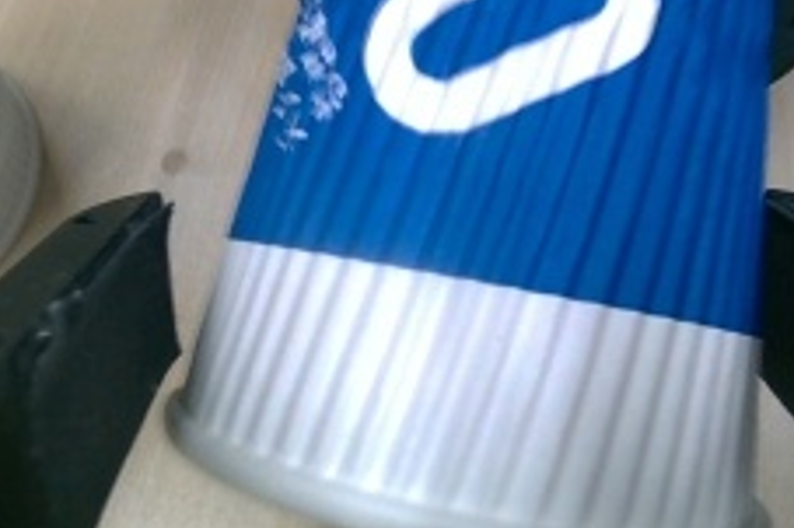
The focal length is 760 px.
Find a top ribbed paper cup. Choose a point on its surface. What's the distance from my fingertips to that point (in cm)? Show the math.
Where the fingertips would meet: pixel (449, 236), depth ~ 11.4 cm
Top ribbed paper cup: pixel (470, 386), depth ~ 6.4 cm
Forward = object depth - fingertip depth = 6.4 - 11.4 = -5.0 cm
Right of the fingertips ~ -0.2 cm
Down from the fingertips ~ 0.9 cm
Total distance = sqrt(forward**2 + right**2 + down**2) = sqrt((-5.0)**2 + (-0.2)**2 + 0.9**2) = 5.1 cm
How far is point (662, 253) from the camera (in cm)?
7.4
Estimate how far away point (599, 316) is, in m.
0.07
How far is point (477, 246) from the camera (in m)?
0.07
